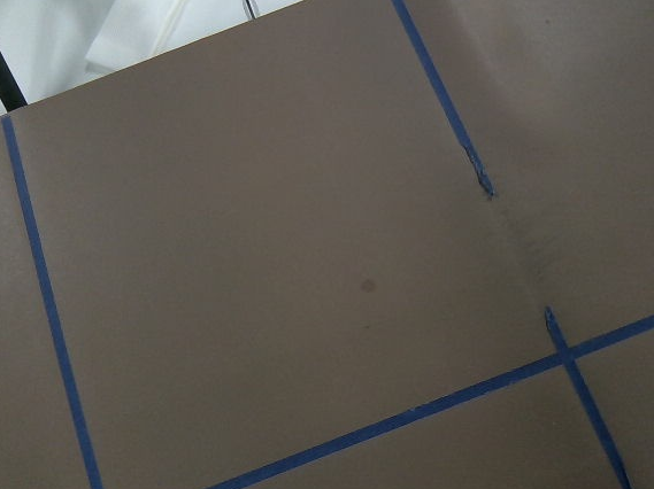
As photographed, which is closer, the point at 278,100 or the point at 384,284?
the point at 384,284

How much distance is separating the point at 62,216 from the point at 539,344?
444 millimetres

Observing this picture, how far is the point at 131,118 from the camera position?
522mm

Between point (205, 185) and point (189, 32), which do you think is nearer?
point (205, 185)

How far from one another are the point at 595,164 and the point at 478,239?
4.88 inches

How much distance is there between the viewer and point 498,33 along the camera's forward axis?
0.499m

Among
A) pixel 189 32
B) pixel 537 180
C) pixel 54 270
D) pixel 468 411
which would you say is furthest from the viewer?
pixel 189 32

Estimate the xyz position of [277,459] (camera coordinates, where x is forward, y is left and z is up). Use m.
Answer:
(0.444, 0.041, -0.178)

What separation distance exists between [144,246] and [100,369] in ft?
0.374

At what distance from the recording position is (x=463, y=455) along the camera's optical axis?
428 mm

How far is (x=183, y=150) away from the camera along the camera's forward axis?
51.0 centimetres

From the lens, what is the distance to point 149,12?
652 mm

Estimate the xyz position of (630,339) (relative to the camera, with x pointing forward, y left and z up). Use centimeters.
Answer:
(43.2, -24.9, -7.8)

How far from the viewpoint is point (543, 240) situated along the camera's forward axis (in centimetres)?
45.6

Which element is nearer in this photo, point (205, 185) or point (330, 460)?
point (330, 460)

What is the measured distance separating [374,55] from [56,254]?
35.1 cm

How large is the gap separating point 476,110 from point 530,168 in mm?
72

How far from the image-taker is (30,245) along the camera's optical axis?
506mm

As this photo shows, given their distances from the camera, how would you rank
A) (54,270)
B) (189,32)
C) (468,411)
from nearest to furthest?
1. (468,411)
2. (54,270)
3. (189,32)

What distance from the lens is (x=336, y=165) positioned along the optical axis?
1.608 ft

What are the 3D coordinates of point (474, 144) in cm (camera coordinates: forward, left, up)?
(48.0, -13.3, 9.1)

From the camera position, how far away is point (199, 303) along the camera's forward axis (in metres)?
0.478

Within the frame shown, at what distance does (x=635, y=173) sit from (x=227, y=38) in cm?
40.0
